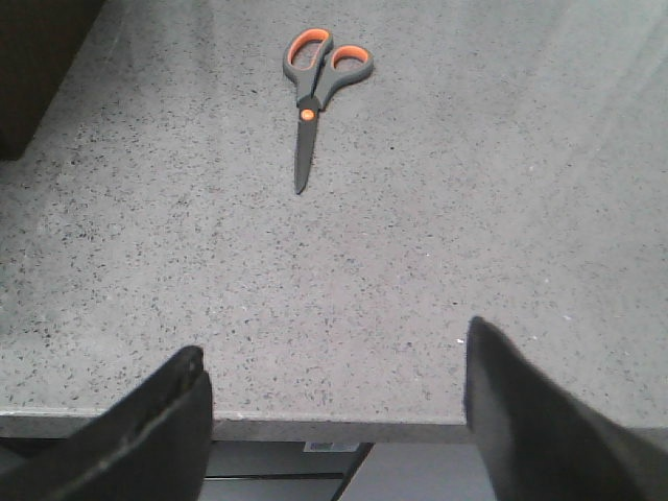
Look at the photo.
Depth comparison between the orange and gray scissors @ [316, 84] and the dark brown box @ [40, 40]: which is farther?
orange and gray scissors
